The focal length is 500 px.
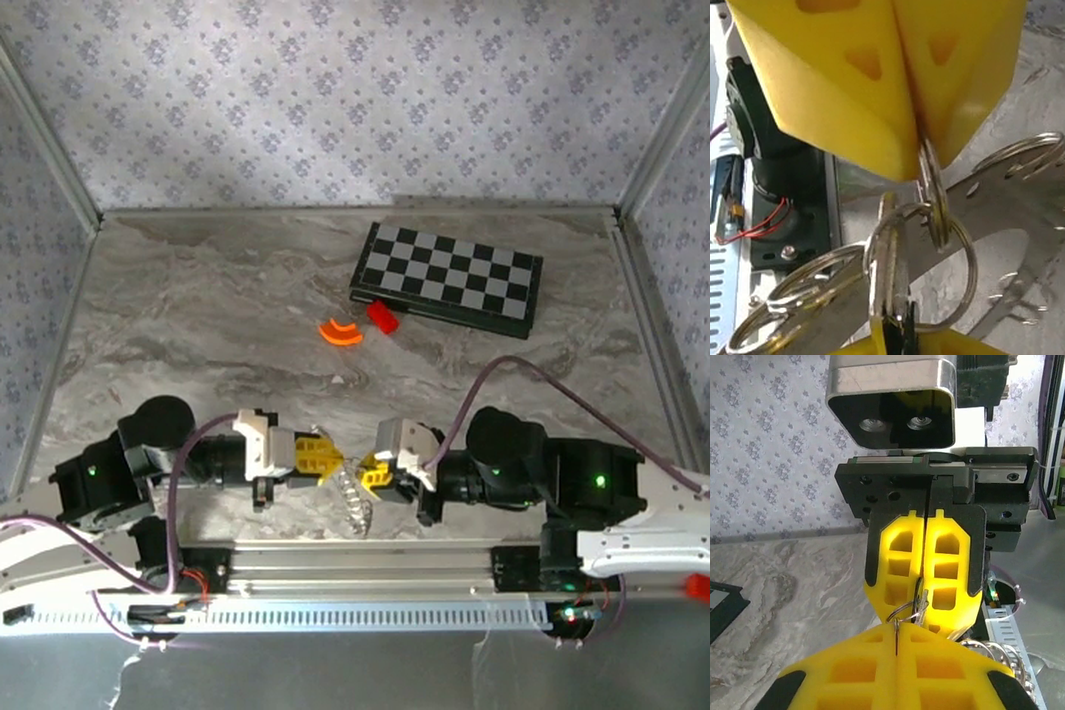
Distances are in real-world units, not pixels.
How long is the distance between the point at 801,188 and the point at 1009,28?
40.0 centimetres

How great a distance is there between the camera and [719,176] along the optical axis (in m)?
0.513

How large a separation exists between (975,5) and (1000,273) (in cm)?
38.6

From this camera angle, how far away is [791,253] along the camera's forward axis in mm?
439

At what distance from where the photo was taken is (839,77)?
0.074 metres

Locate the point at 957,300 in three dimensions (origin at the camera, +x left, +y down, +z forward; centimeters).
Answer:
(-5.9, 10.3, 42.0)

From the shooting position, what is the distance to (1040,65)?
642 mm

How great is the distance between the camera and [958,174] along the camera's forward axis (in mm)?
515

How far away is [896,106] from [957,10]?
18 mm

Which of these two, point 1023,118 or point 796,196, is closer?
point 796,196

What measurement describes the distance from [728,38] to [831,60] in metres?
0.336

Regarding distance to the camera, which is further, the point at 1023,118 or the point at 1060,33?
the point at 1060,33

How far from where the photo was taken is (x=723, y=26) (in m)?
0.390

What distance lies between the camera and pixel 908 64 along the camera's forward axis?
0.074 metres

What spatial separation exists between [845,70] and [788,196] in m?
0.405

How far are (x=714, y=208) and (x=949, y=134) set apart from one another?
1.457ft

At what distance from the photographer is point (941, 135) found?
7.6 cm

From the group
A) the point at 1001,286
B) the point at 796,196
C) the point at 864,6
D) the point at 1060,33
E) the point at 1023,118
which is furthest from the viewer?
the point at 1060,33

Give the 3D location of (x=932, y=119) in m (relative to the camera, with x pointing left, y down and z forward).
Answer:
(-0.007, -0.009, 0.074)

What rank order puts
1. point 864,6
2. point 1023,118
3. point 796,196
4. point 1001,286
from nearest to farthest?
point 864,6
point 1001,286
point 796,196
point 1023,118

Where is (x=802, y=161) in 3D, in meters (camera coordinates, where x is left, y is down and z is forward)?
(0.075, -0.014, 0.446)

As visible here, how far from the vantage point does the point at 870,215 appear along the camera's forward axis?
1.573ft
